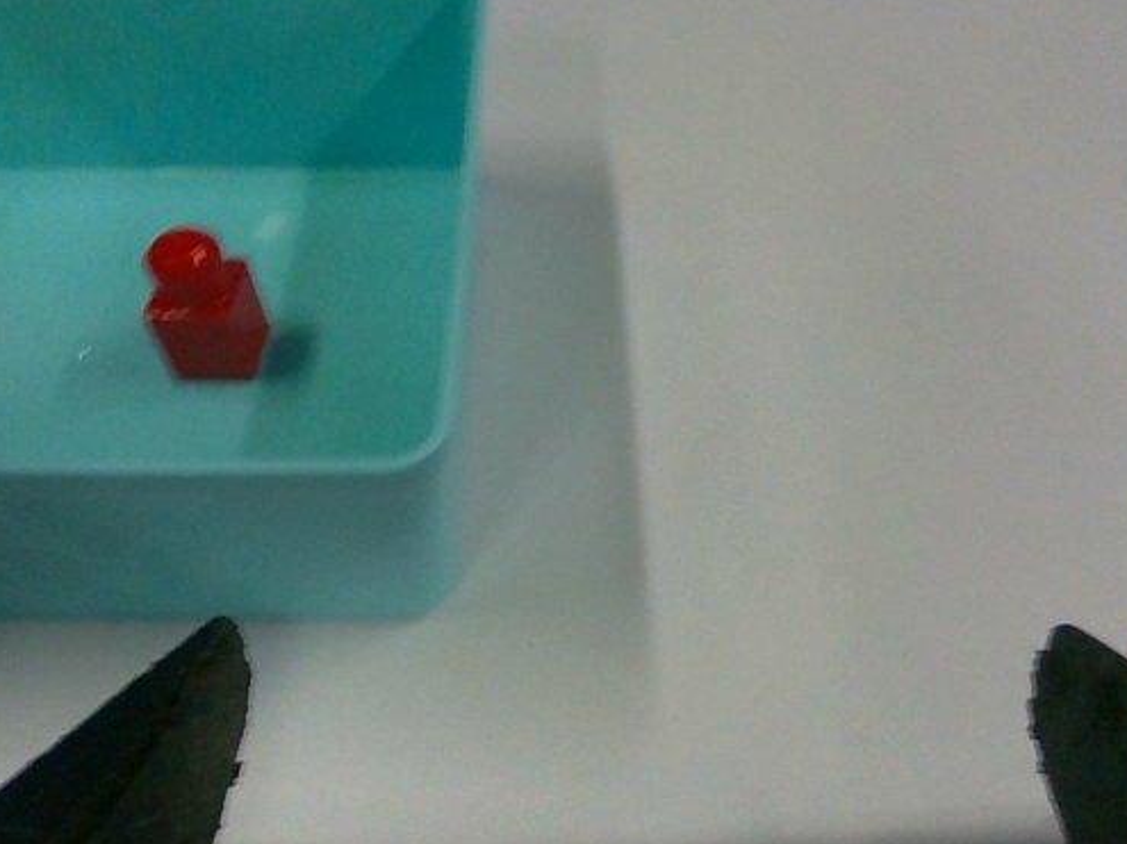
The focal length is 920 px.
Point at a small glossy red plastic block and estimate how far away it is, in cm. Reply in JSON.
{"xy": [203, 310], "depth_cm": 31.2}
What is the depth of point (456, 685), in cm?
27.4
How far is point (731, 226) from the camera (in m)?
0.380
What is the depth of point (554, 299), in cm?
35.7
